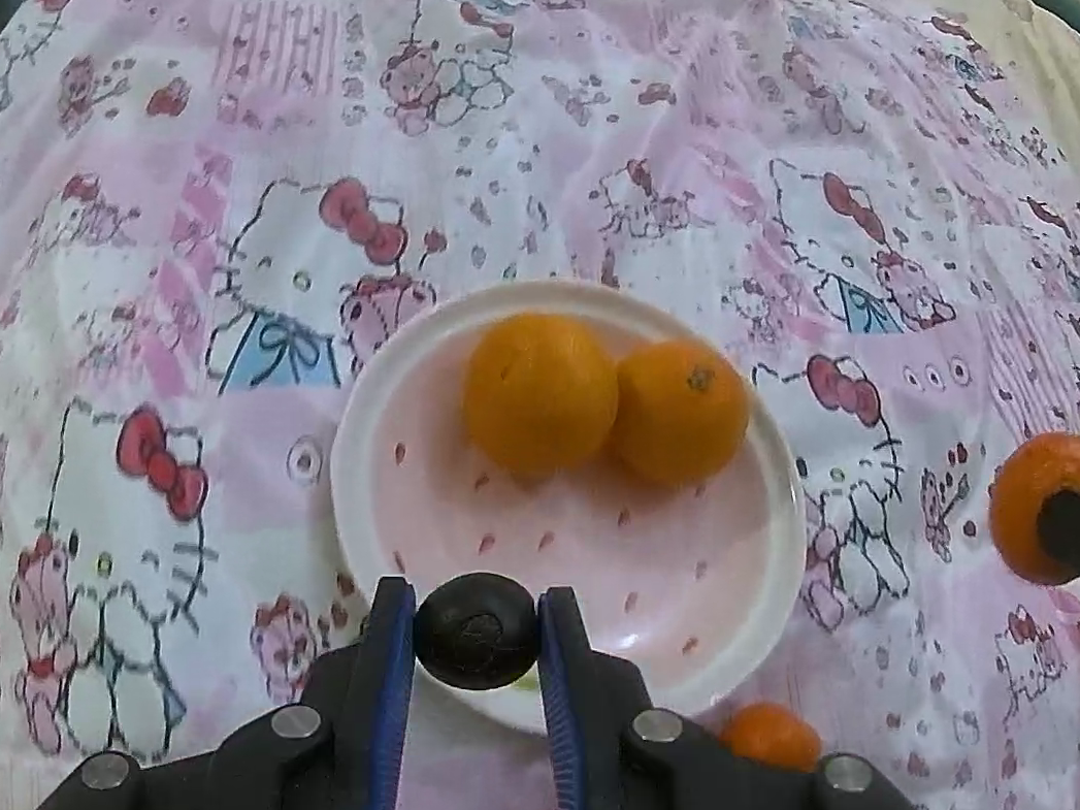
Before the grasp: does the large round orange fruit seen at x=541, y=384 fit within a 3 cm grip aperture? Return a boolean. False
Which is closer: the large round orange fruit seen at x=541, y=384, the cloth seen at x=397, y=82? Of the cloth seen at x=397, y=82 and the large round orange fruit seen at x=541, y=384, the one nearer the lens is the large round orange fruit.
